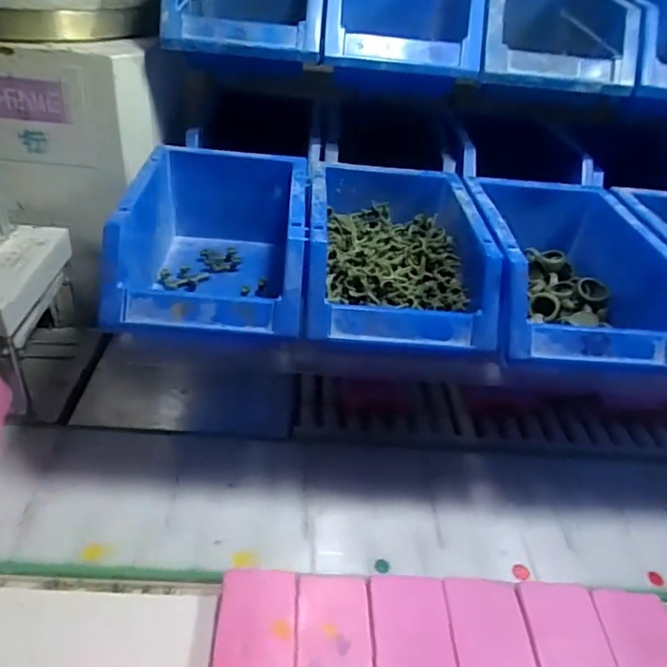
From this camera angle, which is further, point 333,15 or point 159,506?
point 333,15

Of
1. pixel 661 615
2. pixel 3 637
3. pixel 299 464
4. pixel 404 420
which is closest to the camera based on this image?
pixel 3 637

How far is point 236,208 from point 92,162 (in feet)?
0.424

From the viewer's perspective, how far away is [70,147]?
0.458 m

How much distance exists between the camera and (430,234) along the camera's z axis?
443 mm

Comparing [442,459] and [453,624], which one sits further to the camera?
[442,459]

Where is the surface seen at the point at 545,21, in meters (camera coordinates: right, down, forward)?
(0.212, -0.312, 0.559)

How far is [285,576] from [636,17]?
0.499 metres

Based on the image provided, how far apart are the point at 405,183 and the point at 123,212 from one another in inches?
9.06

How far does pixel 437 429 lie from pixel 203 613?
0.808ft

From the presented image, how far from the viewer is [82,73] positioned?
1.391 feet

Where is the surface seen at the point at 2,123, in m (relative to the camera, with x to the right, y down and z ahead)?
(-0.272, -0.172, 0.442)

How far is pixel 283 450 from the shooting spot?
43.6 cm

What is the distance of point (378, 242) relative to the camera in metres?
0.419

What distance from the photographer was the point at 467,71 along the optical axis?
1.440 feet

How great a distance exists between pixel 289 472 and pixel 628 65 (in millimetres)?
419

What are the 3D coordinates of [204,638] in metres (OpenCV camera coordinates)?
(-0.077, 0.181, 0.320)

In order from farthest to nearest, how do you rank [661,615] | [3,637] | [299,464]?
[299,464], [661,615], [3,637]

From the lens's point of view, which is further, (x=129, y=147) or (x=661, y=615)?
(x=129, y=147)

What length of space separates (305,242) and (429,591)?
23.2cm

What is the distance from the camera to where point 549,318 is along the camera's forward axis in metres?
0.408

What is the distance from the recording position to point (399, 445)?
18.08 inches

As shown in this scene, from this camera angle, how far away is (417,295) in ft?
1.244
